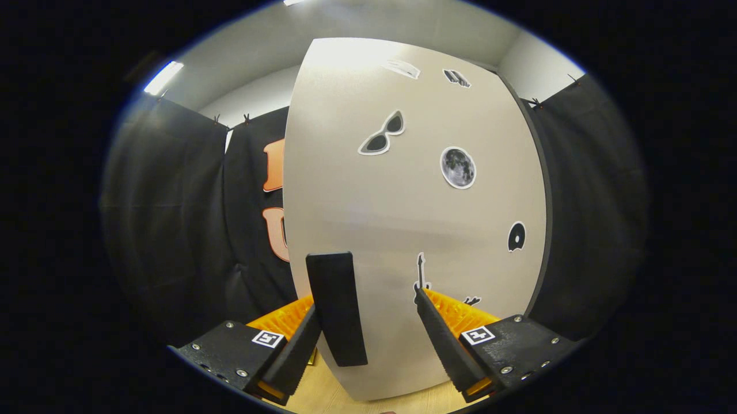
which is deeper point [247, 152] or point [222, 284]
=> That's point [247, 152].
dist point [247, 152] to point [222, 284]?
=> They're about 83.9 centimetres apart.
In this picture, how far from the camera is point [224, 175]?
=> About 80.9 centimetres.
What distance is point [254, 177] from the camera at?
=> About 82.3 centimetres.
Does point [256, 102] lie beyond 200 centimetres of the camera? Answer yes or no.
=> No.
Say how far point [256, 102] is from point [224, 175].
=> It's about 66.7 centimetres.
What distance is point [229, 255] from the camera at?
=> About 75.5 centimetres.
